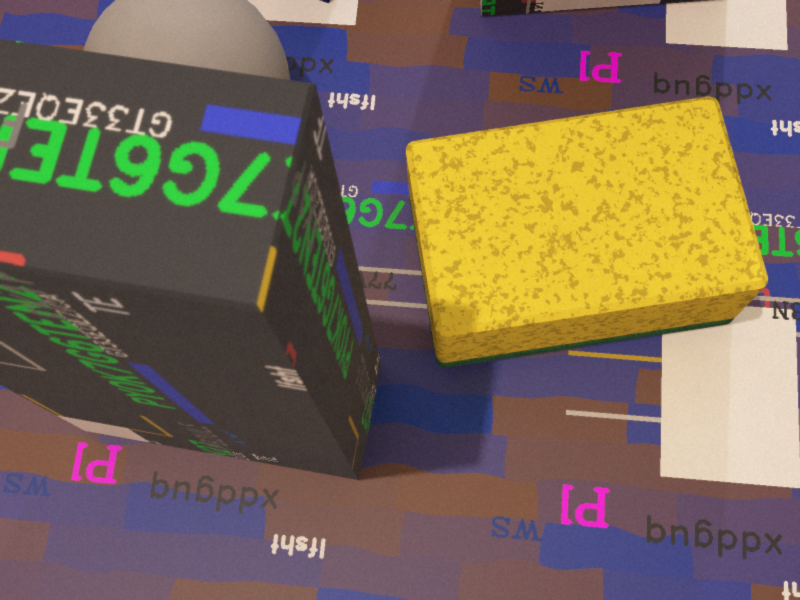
Depth of the sponge at (581, 231) from the viewer?
Answer: The sponge at (581, 231) sits about 0.296 meters away.
Of the spot at (181, 221) and the spot at (604, 105), is the latter farther from the camera?
Answer: Yes.
What's the camera depth reading for the box at (180, 259)?
Answer: It's roughly 0.148 meters from the lens.
Distance of the spot at (547, 531) from the lens?
Answer: It's about 0.309 meters away.
Of the spot at (81, 166) and the spot at (586, 304), which lies nearer to the camera?
Answer: That's the spot at (81, 166).
Estimate how far from the lens the spot at (252, 85) is.
Answer: Approximately 0.156 meters.
Tell me the distance from the viewpoint to the spot at (539, 334).
Answer: The depth is 0.303 meters.
